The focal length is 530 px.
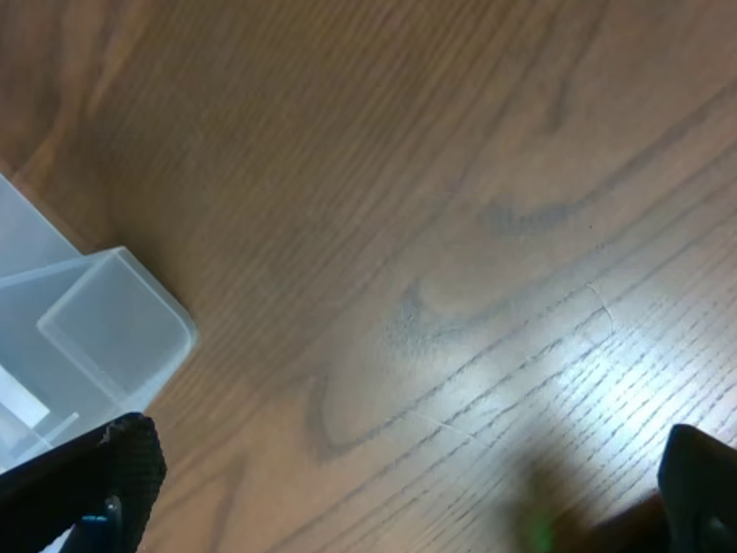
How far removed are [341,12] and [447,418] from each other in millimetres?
216

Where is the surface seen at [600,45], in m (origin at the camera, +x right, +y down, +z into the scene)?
(0.102, -0.101, 0.221)

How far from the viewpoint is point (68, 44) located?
0.263 meters

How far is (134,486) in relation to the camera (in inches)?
3.60

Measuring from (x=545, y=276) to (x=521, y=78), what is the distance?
0.096 meters

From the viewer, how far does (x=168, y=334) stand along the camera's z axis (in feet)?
1.001

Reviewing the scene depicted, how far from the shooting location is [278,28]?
243 mm

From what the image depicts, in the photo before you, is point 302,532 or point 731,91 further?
point 302,532

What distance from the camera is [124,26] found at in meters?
0.256

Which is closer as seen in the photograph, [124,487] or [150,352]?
[124,487]

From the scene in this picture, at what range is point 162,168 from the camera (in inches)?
10.85

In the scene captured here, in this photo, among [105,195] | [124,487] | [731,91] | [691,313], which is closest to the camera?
[124,487]

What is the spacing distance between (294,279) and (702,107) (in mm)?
212

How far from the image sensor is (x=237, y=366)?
0.307 metres

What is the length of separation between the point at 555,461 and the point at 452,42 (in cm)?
23.0

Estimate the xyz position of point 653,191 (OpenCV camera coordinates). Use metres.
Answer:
(0.134, -0.040, 0.236)

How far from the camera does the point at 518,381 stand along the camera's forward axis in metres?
0.279

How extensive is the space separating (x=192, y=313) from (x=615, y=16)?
10.16 inches

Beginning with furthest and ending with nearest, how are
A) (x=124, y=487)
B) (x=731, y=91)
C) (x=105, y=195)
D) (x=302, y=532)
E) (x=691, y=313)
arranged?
(x=302, y=532), (x=105, y=195), (x=691, y=313), (x=731, y=91), (x=124, y=487)

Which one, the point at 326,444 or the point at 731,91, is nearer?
the point at 731,91

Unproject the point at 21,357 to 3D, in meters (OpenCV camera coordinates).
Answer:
(-0.207, 0.048, 0.325)

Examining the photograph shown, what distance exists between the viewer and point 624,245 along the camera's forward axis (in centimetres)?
24.7

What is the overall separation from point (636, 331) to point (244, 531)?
0.273m
